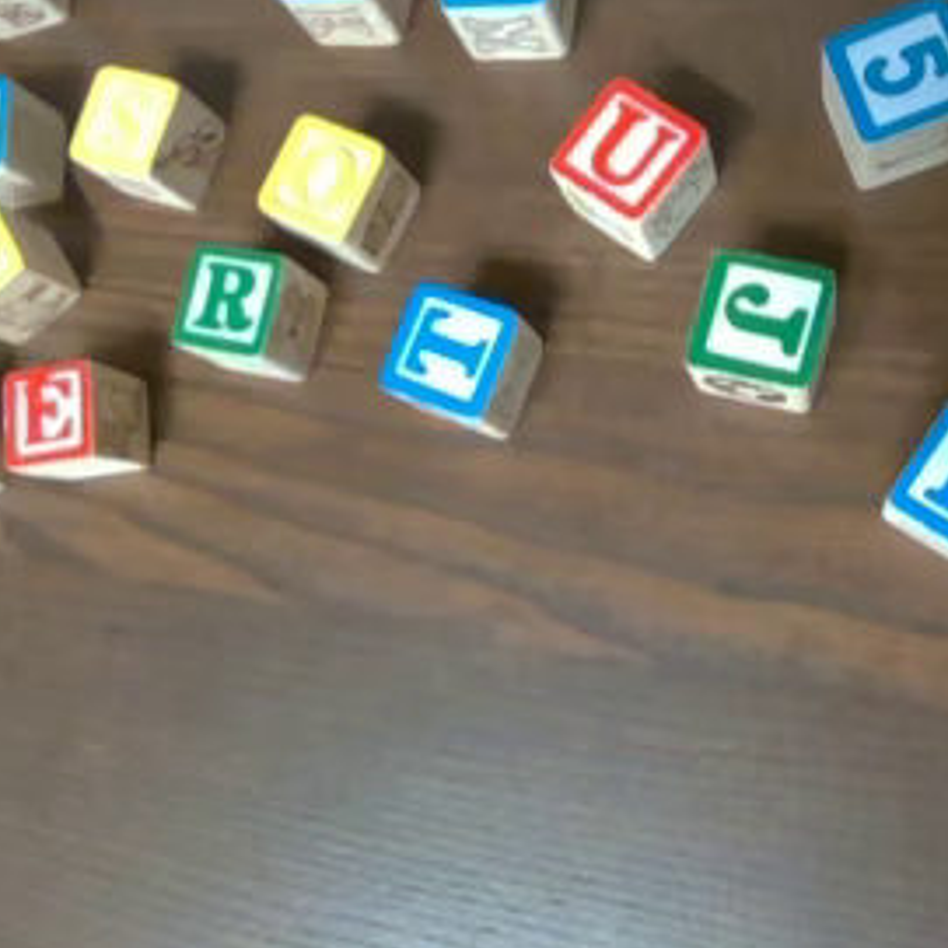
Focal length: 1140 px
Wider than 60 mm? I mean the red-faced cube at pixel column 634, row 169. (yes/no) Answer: no
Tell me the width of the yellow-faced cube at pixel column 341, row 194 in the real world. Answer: Probably around 39 mm.
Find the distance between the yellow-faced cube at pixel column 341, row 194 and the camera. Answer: About 310 mm from the camera.
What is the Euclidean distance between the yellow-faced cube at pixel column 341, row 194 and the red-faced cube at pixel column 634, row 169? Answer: Best guess: 80 mm.
